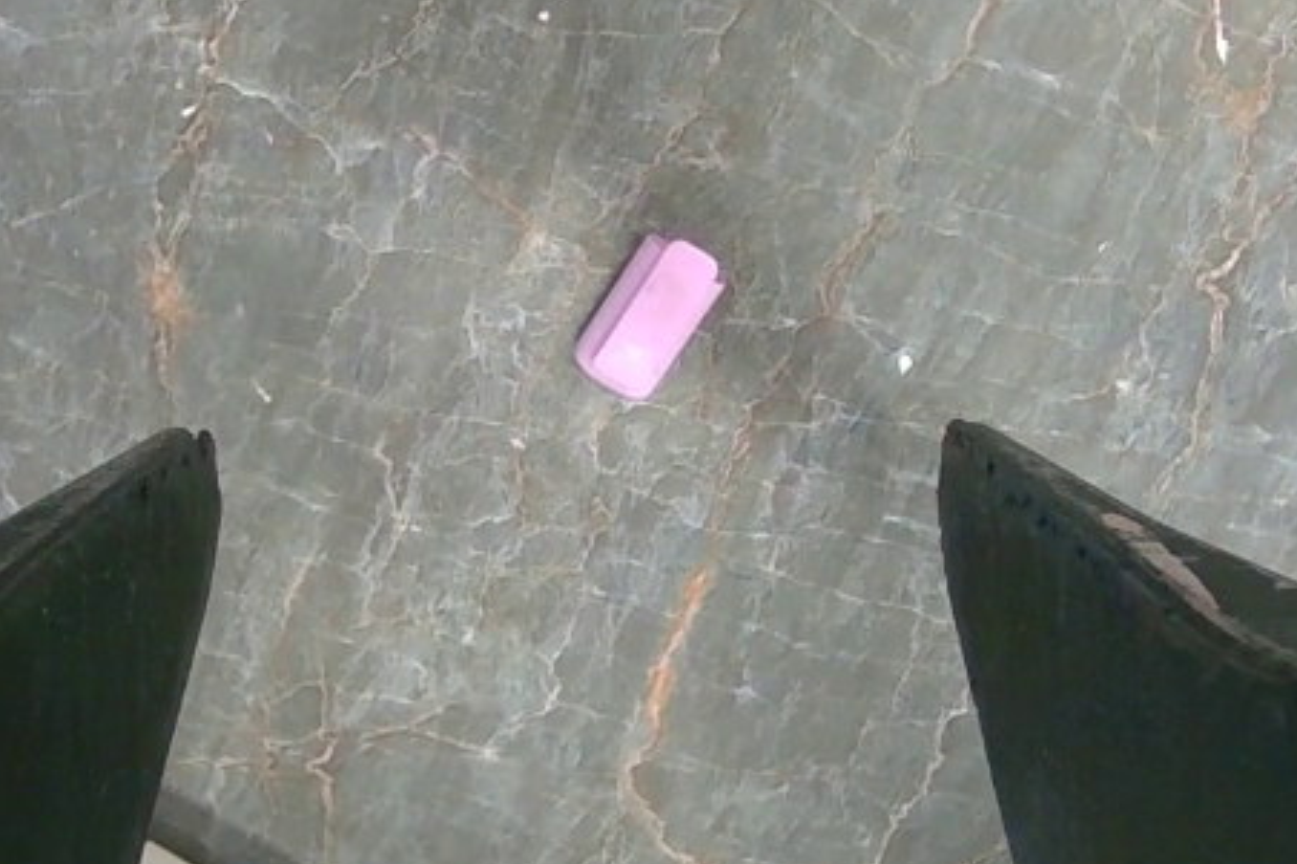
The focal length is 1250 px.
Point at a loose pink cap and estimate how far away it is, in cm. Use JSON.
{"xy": [649, 320], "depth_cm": 31.4}
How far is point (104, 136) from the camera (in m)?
0.326
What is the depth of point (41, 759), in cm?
10.1
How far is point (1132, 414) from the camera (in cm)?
33.1
